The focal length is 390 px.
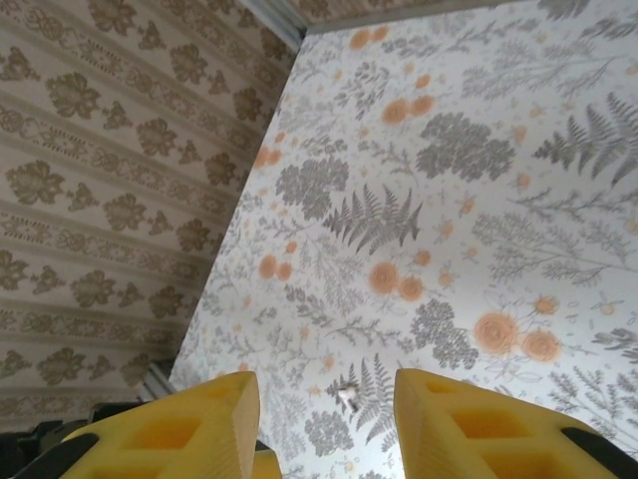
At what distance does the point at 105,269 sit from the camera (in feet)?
2.195

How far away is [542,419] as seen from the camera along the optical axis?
0.065 metres

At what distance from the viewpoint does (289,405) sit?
1.733 ft

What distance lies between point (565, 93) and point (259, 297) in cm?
48.8

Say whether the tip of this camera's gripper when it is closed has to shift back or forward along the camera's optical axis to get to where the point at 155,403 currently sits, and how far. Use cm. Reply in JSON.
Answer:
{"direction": "back", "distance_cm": 1.9}

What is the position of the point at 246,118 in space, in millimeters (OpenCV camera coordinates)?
(-152, -245, 788)

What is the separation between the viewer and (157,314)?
0.756 meters

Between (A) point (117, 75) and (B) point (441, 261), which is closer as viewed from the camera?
(B) point (441, 261)

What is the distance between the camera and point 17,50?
521mm

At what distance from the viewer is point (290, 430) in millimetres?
517

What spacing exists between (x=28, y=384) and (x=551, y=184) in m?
0.806

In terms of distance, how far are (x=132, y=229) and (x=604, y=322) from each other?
0.684 metres

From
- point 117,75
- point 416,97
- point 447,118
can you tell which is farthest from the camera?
point 117,75

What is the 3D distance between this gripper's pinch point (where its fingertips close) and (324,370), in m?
0.437

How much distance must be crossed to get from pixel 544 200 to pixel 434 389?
15.15 inches

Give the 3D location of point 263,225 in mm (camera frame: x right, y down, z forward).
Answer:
(-100, -24, 669)

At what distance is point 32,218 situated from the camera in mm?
577

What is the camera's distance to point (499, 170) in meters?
0.436

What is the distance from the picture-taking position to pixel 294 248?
60.6 centimetres

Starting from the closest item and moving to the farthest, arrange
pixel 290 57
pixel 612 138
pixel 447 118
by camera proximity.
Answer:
pixel 612 138, pixel 447 118, pixel 290 57

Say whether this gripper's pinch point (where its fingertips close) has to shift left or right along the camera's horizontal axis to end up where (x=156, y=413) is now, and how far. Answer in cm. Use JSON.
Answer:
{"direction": "left", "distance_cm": 3.2}

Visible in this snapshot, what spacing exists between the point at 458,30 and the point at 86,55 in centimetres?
54.0

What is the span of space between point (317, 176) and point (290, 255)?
0.437 ft

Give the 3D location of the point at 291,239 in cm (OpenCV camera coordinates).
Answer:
(-4.8, 0.1, 61.5)

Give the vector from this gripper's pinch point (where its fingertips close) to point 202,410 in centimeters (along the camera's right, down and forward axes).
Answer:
(-2.3, -0.4, -2.2)

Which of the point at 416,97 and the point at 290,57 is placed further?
the point at 290,57
